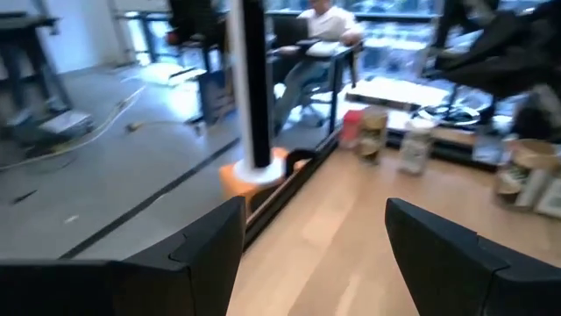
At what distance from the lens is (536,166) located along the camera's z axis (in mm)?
424

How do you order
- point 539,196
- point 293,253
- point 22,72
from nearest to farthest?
point 293,253
point 539,196
point 22,72

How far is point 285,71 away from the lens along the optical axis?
2541 millimetres

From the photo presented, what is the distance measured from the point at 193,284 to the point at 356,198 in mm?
469

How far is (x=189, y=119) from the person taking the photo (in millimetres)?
2916

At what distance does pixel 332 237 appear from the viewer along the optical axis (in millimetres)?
432

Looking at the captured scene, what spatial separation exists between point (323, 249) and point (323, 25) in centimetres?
220.6

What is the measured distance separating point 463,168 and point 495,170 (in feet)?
0.189

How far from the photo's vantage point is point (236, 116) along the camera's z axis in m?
2.989

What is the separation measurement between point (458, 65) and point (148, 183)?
2.106 meters

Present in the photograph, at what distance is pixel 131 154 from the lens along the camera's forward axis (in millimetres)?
2372

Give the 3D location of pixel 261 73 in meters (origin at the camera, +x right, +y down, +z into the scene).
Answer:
(-0.099, -0.403, 1.305)

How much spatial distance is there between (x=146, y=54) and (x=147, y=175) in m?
2.848

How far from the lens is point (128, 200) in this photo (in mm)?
1870

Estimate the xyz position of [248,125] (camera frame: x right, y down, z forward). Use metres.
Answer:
(-0.173, -0.180, 1.423)

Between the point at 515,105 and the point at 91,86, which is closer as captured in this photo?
the point at 515,105

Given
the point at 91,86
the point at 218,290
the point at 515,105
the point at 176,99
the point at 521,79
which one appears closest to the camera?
the point at 218,290

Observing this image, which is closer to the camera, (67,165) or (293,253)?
(293,253)

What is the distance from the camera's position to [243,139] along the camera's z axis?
1.513m

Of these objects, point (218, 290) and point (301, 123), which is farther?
point (301, 123)

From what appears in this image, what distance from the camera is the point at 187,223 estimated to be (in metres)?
1.672

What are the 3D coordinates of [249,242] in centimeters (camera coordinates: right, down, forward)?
(-5.0, 12.2, 42.4)

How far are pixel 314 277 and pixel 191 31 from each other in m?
2.297
